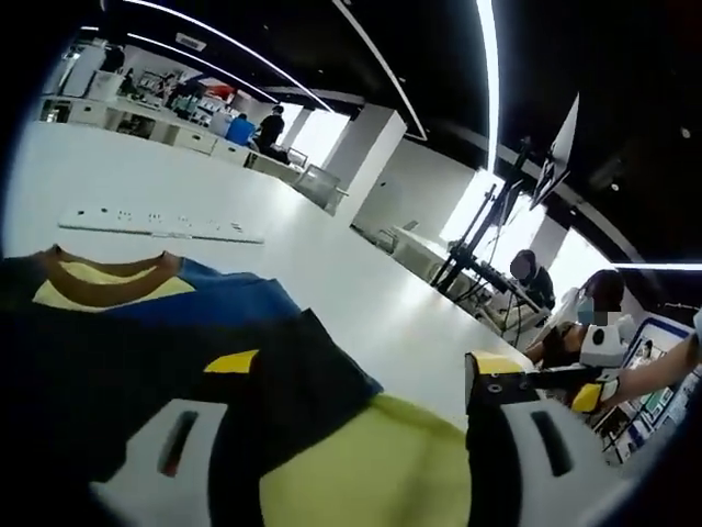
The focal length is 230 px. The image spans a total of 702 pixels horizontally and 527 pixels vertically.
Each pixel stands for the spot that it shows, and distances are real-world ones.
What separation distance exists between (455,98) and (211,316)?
147.64 inches

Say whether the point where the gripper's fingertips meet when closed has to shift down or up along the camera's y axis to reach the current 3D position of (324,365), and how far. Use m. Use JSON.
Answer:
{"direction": "down", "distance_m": 0.023}

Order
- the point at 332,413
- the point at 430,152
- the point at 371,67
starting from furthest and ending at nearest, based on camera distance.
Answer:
the point at 430,152 → the point at 371,67 → the point at 332,413

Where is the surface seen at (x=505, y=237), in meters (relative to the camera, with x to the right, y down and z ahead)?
(2.742, -0.383, 3.809)

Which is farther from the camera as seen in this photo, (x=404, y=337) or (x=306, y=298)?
(x=404, y=337)

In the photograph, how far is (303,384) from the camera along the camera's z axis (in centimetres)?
12.6

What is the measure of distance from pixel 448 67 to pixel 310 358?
330.4cm

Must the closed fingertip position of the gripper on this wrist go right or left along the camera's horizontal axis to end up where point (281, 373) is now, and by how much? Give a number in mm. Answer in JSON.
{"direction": "left", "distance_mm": 48}

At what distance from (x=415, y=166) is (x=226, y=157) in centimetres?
396.4

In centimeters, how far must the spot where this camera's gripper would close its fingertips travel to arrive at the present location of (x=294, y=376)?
4.7

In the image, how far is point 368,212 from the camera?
16.416 ft

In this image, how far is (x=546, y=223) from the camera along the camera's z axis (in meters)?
3.521

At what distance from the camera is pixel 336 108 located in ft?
15.897

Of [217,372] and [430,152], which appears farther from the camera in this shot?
[430,152]

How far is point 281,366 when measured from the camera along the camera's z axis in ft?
0.431

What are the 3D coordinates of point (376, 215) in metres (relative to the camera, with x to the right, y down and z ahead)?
(0.320, -0.908, 4.941)

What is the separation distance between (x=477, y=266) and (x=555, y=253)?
4.406m

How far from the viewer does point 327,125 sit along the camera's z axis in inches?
200.95

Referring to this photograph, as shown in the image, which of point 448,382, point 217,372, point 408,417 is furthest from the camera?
point 448,382

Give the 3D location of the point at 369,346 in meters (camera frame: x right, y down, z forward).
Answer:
(0.007, 0.092, 0.228)

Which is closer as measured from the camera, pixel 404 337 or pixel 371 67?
pixel 404 337

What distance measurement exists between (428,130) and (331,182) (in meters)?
2.786

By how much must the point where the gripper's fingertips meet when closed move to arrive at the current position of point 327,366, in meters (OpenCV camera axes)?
(-0.021, 0.024, 0.021)

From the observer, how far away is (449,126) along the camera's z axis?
3.495 meters

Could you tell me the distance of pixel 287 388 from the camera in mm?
119

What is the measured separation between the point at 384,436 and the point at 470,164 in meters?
5.101

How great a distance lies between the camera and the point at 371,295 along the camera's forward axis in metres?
0.350
